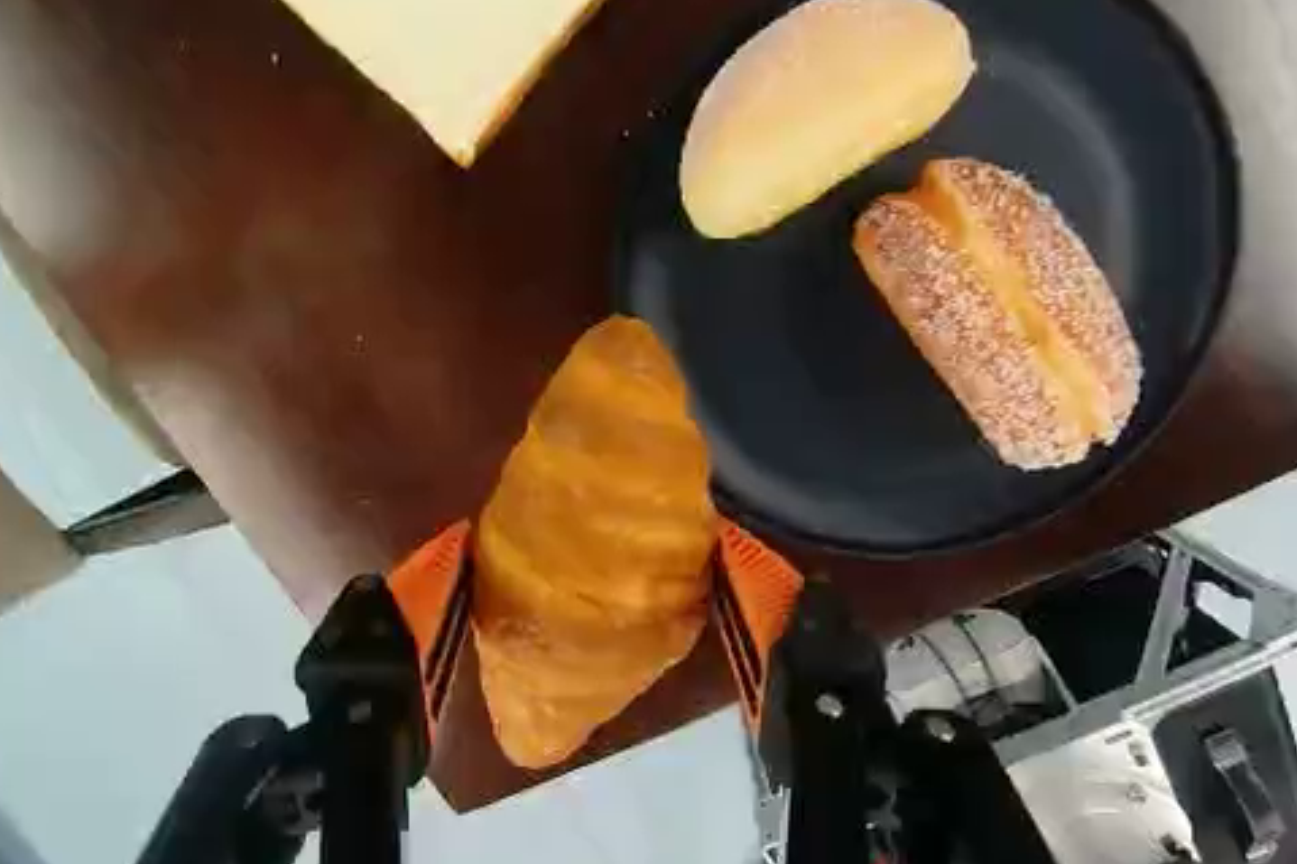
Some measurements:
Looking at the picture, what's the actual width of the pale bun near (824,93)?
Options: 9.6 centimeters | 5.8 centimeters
5.8 centimeters
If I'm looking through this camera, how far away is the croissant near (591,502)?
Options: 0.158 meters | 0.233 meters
0.158 meters
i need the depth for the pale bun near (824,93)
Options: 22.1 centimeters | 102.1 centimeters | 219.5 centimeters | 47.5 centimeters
22.1 centimeters
